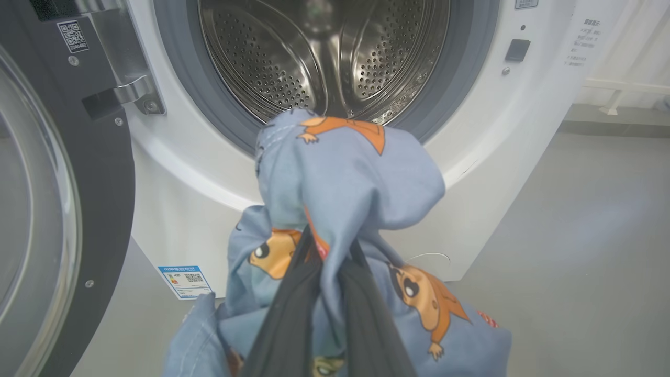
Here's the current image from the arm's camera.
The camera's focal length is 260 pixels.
Find the depth of the surface at [489, 277]. [m] Round it.
Answer:
0.54 metres
Is the surface at [589, 128] or the surface at [580, 246] the nearer one?
Answer:
The surface at [580, 246]
From the camera's point of view, how much farther is the surface at [566, 173] than the surface at [565, 282]? [m] Round it.
Answer:
0.30 metres
